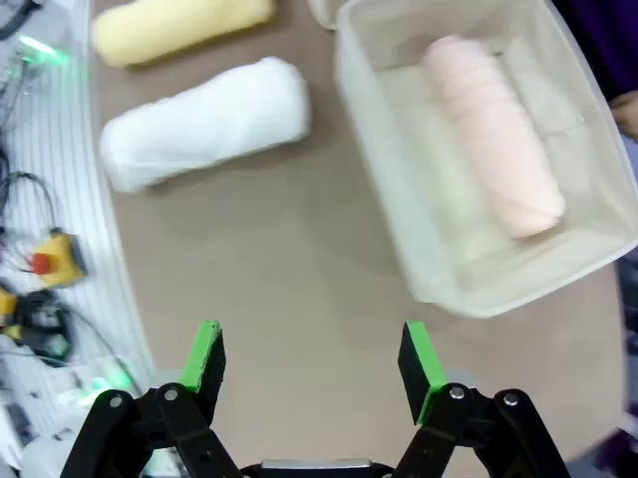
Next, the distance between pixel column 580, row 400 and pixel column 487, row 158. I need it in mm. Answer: roughly 336 mm
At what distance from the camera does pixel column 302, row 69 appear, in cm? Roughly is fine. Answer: That's 38 cm.
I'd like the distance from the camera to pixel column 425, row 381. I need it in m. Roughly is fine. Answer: 0.11 m or so.
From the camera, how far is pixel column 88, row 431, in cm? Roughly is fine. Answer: Close to 7 cm.
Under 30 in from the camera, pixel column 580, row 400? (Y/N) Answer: Y
